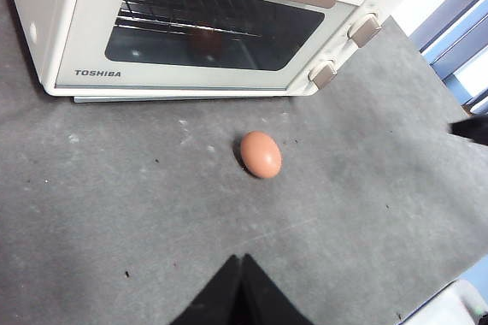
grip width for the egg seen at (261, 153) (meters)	0.046
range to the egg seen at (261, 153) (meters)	0.440
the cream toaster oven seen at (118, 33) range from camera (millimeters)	317
